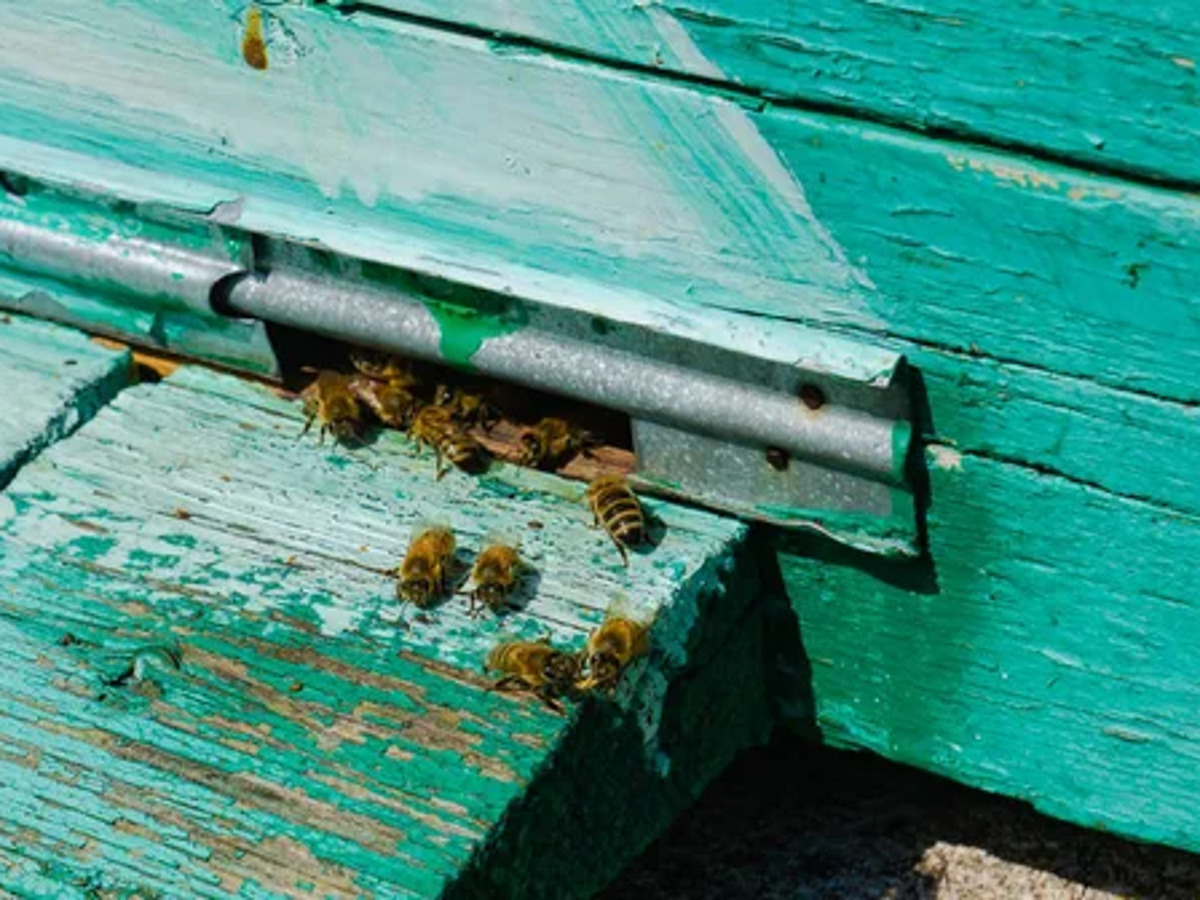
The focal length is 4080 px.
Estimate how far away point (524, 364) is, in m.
0.621
